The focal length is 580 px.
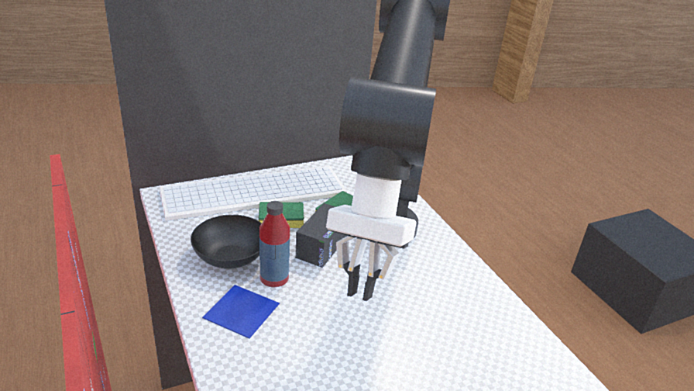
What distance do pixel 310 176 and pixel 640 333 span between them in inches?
64.62

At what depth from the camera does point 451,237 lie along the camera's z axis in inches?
52.62

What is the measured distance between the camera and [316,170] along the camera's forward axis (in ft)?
4.966

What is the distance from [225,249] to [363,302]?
32.1 centimetres

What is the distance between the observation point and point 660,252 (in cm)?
234.6

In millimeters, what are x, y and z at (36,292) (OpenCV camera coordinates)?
(-1214, 381, 2289)

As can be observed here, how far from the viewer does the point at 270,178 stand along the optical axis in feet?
4.802

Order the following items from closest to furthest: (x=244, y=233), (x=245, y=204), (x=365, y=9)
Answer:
1. (x=244, y=233)
2. (x=245, y=204)
3. (x=365, y=9)

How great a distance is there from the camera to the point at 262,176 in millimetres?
1467

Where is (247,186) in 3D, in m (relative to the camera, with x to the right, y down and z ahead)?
(-0.242, -0.022, 1.423)

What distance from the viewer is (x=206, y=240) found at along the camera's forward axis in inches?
48.47

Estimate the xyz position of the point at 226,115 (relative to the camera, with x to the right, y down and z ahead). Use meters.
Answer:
(-0.314, -0.207, 1.526)

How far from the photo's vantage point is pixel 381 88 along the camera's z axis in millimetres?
727

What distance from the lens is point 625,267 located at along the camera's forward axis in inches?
92.59

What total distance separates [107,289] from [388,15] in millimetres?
1843

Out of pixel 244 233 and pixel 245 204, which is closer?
pixel 244 233

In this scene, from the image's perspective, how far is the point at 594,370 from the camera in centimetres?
216.5

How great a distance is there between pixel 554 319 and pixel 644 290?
0.359 m

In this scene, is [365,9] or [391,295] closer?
[391,295]

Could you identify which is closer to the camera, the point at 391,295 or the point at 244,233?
the point at 391,295

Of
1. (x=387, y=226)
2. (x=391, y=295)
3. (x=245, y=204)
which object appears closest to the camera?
(x=387, y=226)

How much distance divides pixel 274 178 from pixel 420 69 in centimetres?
73.1

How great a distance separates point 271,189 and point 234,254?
0.248m
